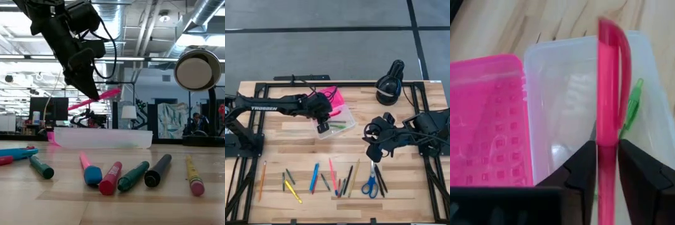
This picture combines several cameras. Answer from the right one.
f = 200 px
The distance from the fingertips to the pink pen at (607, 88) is 0.034 meters.
